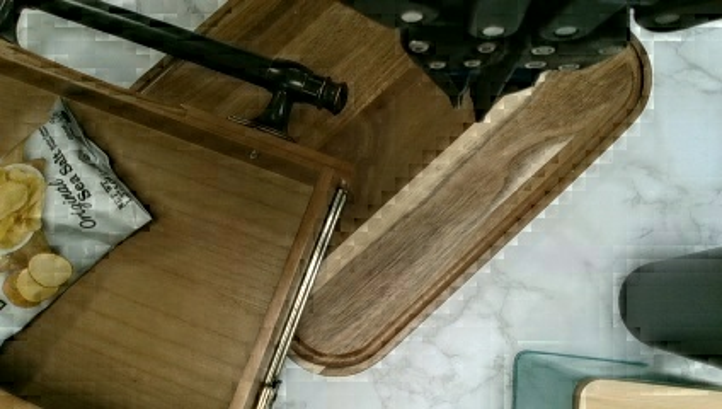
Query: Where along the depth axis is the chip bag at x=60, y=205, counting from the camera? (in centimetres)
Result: Somewhere near 38 centimetres.
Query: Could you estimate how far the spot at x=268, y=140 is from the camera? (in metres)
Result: Close to 0.33 metres.
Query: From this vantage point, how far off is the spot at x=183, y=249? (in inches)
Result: I'd estimate 16 inches.
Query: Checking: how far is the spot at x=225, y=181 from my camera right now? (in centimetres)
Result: Maybe 41 centimetres.
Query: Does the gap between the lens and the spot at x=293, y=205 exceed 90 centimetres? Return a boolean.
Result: false
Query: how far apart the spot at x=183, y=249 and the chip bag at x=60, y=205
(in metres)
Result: About 0.09 metres apart.
